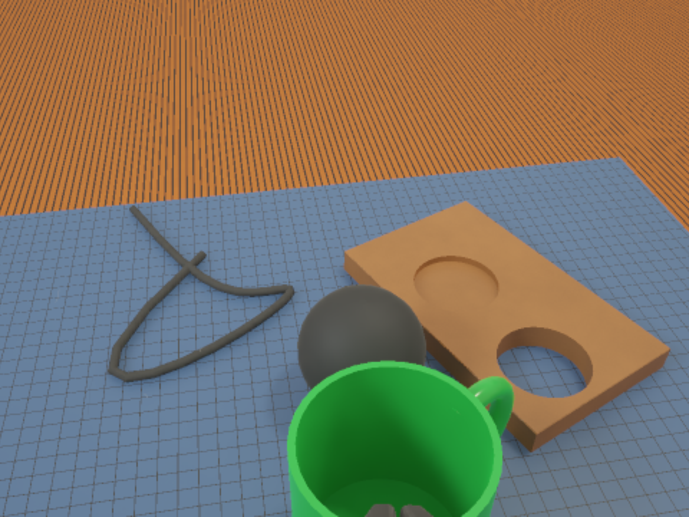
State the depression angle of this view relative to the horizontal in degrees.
40
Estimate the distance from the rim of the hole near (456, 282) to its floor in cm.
0.5
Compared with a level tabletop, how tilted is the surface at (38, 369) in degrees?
0
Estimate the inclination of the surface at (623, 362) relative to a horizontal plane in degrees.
0
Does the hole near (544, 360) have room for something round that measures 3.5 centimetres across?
yes
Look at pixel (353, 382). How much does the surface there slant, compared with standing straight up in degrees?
0
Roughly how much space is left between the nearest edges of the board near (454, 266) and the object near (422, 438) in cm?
2.7
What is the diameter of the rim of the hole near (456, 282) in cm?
5.2
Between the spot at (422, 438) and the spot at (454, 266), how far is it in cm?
16.1
